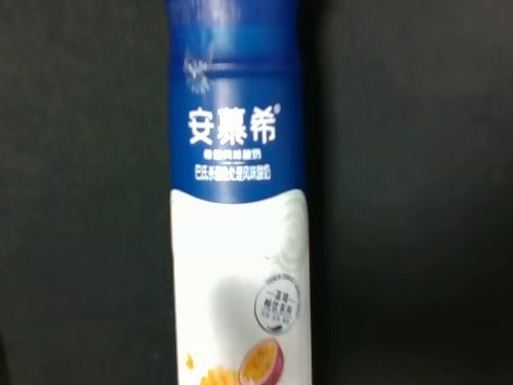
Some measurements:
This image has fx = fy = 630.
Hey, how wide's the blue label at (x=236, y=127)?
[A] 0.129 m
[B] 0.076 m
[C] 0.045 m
C
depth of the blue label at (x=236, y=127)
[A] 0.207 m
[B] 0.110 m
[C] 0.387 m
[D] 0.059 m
A
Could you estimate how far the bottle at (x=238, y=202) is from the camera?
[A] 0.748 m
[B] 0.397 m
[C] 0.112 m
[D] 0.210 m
D
